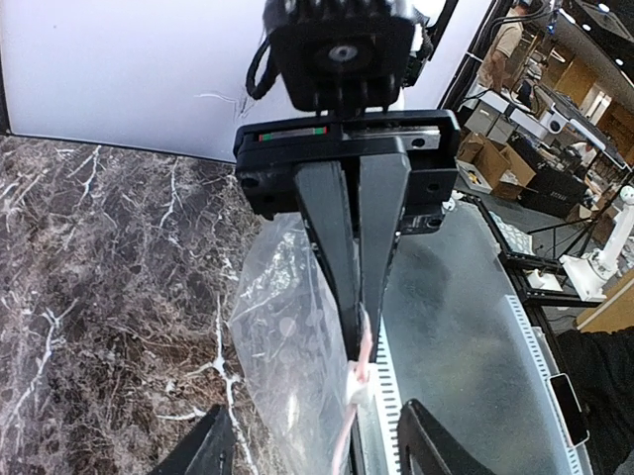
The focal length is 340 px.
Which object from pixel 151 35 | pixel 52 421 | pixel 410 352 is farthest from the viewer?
pixel 151 35

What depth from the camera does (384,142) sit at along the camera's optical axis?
13.9 cm

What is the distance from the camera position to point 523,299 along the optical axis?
2.081 feet

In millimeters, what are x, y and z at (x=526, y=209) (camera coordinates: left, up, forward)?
(-2234, 305, 2989)

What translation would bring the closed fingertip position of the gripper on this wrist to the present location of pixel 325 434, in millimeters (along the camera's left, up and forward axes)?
(-17, -175, 260)

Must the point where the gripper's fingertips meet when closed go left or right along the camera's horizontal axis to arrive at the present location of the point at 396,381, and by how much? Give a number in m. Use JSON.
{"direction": "right", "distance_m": 0.119}

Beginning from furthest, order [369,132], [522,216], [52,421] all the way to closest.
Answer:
[522,216] > [52,421] > [369,132]

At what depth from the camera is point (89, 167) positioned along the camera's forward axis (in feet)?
1.755

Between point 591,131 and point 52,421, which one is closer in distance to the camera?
point 52,421

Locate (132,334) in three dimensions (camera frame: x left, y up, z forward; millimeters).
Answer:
(216, -117, 367)

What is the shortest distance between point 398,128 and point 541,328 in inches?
27.67

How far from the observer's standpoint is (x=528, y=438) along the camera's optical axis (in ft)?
1.340

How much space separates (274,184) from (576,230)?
424.2cm

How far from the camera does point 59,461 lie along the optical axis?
0.233m

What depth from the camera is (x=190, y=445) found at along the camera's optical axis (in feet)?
0.218

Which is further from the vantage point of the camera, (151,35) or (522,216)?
(522,216)

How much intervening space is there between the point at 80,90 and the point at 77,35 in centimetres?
12.4

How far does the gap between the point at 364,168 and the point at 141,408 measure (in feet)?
1.138

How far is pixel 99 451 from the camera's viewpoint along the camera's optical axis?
0.855 ft

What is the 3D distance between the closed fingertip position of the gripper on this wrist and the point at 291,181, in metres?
0.095

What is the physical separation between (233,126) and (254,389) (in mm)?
530

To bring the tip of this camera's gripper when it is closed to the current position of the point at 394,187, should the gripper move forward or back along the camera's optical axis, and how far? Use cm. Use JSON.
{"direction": "forward", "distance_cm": 3.9}

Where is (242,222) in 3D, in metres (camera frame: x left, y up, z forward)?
(0.110, 0.028, 0.559)

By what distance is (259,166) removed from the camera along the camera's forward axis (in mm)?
142

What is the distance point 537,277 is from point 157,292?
2.662ft

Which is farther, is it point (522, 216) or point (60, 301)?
point (522, 216)

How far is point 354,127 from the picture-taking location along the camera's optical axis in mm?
146
